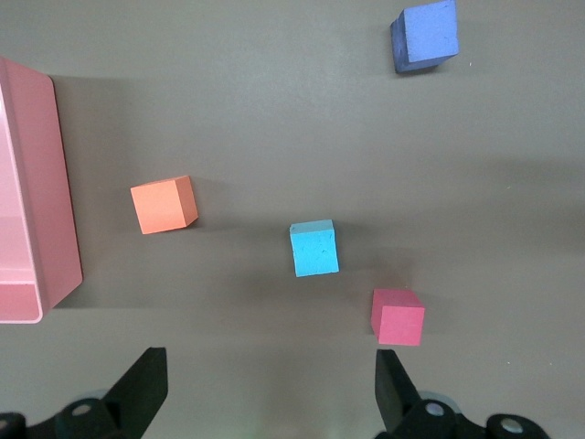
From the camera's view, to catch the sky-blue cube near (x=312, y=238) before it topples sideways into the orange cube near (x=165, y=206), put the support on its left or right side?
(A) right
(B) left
B

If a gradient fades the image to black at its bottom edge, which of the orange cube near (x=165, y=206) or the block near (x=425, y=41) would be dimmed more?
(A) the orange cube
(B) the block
A

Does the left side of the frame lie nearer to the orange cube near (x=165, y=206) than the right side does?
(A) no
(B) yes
B

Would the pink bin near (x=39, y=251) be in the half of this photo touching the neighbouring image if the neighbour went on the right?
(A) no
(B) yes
A

